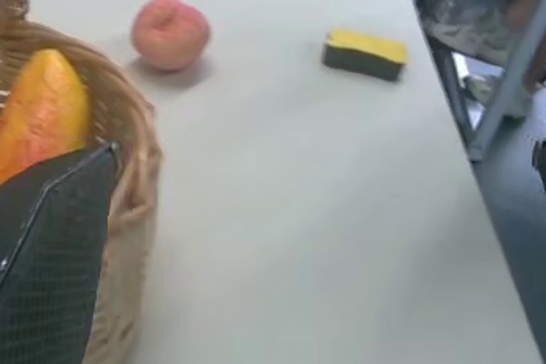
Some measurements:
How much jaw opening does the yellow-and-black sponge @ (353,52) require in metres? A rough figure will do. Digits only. 0.03
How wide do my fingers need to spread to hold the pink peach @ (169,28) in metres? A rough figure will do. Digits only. 0.06
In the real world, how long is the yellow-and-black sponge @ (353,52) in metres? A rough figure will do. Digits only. 0.07
